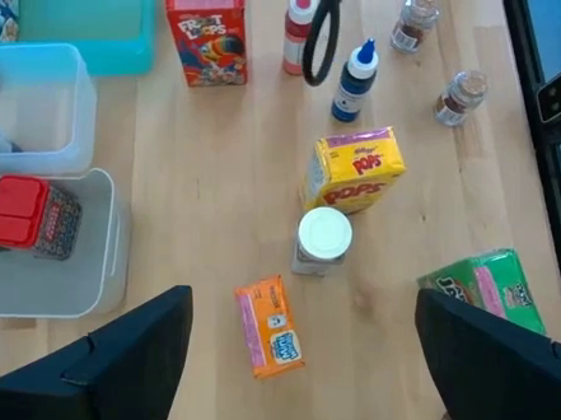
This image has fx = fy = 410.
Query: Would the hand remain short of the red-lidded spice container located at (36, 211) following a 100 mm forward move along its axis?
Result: yes
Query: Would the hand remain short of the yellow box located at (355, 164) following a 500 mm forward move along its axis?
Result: no
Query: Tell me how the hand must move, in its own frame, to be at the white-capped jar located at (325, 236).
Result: right: 39 mm / down: 64 mm / forward: 226 mm
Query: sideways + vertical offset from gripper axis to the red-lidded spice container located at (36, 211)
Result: left: 218 mm / down: 53 mm
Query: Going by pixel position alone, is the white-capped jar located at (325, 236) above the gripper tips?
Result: yes
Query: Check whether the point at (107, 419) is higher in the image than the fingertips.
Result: no
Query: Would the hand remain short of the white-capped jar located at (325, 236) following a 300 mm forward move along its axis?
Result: no
